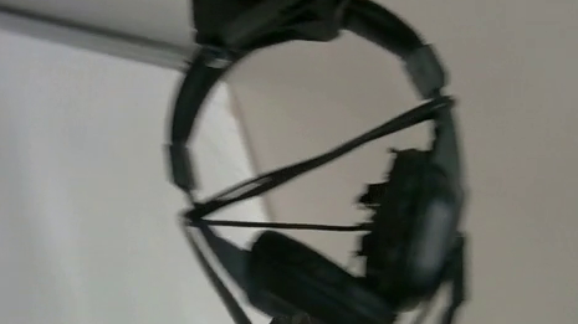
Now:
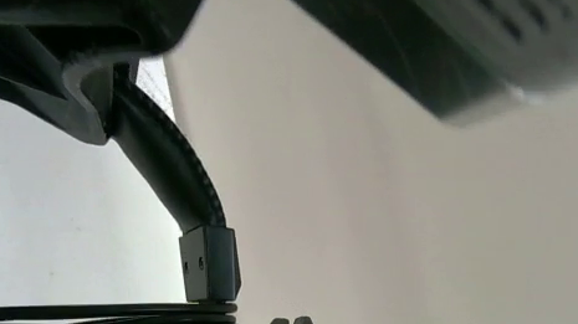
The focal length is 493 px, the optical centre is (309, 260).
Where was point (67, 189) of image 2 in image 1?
[173, 266]
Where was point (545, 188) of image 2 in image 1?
[557, 222]
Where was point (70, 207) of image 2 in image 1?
[176, 281]
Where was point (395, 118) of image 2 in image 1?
hidden
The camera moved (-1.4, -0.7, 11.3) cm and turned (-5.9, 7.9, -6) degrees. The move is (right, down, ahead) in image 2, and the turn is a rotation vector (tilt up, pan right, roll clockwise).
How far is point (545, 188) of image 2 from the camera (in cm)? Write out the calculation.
Same point in image 1: (557, 222)
Lens distortion: small
With the camera's turn undone = (557, 222) rotated by (5.9, -7.9, 6) degrees = (484, 196)
Shift in x = 484 - 545 = -61 px
Pixels from centre = 484 - 309 = 175 px
Depth = (focal length × move right - pixels from centre × move ahead) / shift = (493 × (-1.4) - 175 × 11.3) / (-61) = (-690.2 - 1977.5) / (-61) = -2667.7 / (-61) = 43.7 cm
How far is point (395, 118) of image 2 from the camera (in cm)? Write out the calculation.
Same point in image 1: hidden, so can't triangulate
Depth by eye ≈ 51.4 cm
